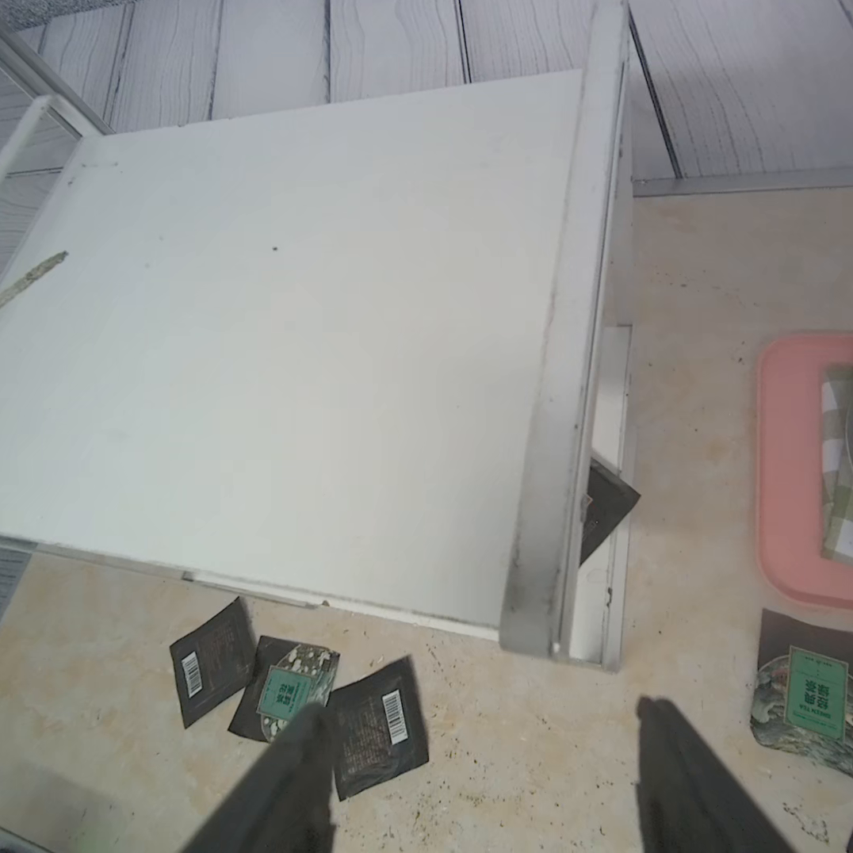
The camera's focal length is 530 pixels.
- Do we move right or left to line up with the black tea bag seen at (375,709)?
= left
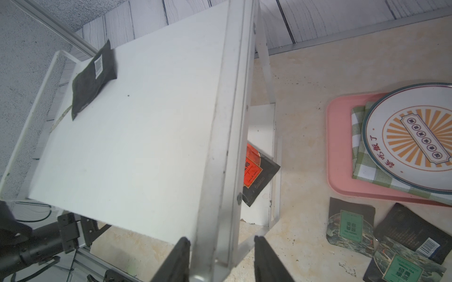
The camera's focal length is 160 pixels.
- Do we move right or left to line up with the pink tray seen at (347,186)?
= right
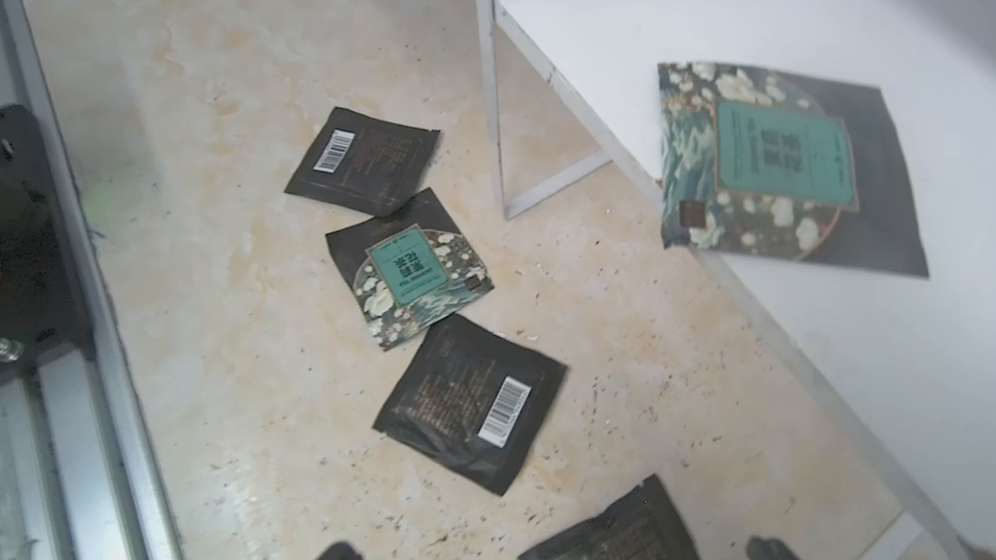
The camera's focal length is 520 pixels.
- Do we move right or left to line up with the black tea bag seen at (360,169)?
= left
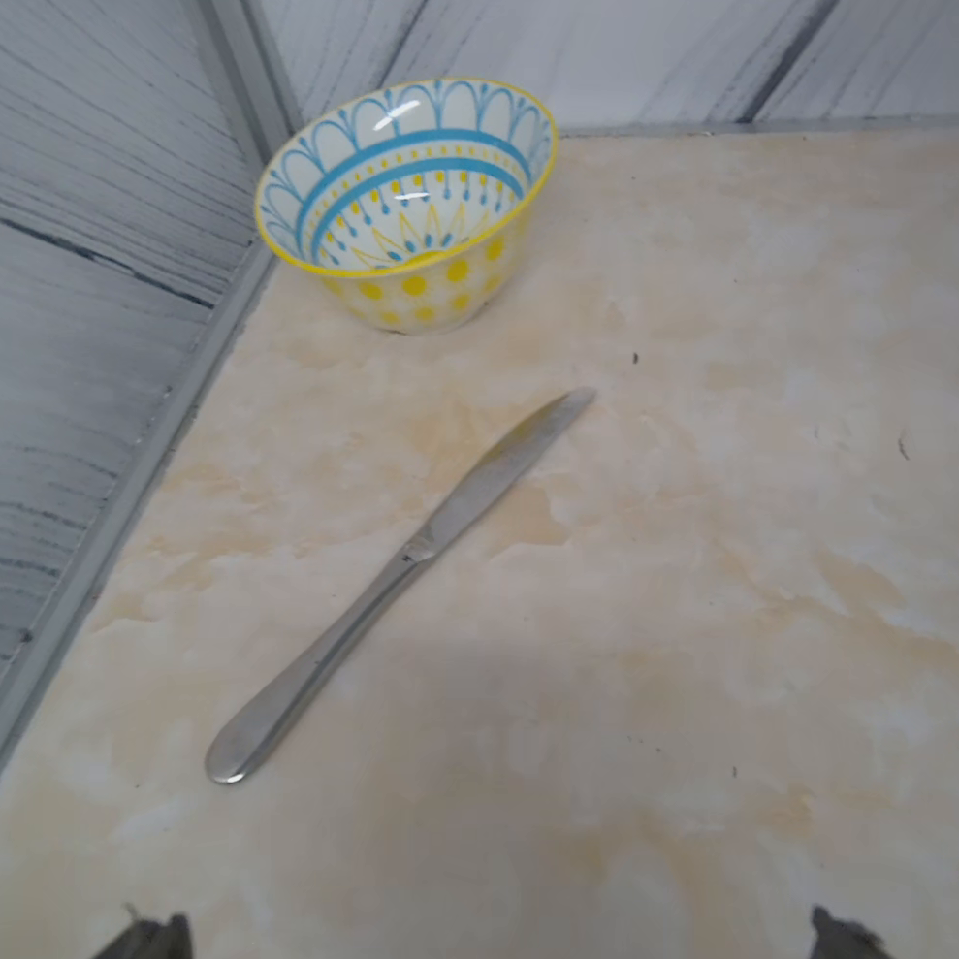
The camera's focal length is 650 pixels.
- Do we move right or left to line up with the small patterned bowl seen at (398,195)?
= left
